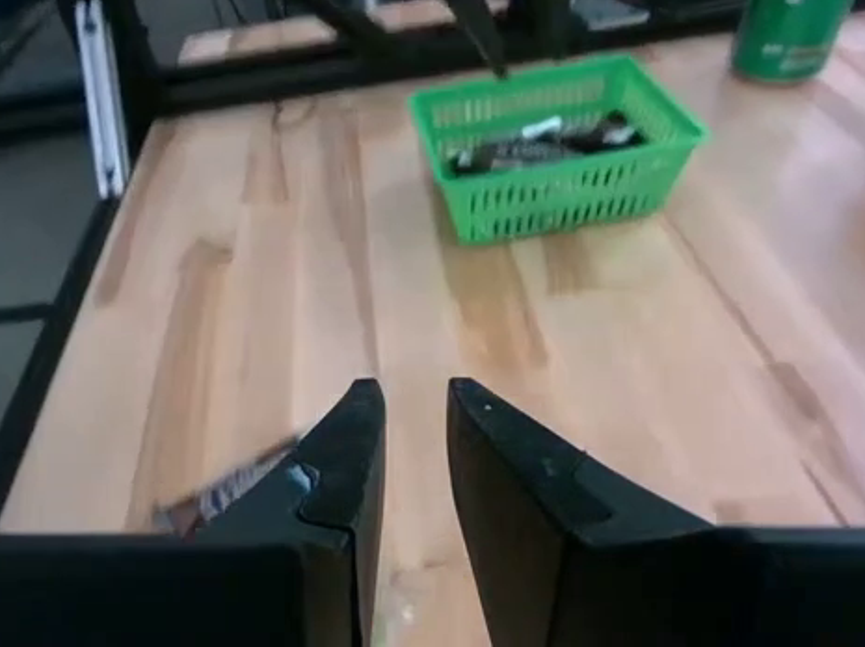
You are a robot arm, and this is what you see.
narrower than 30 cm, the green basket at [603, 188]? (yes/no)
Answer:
yes
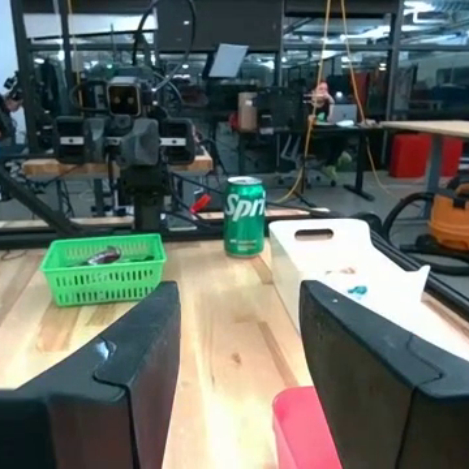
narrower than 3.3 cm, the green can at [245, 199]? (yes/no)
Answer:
no
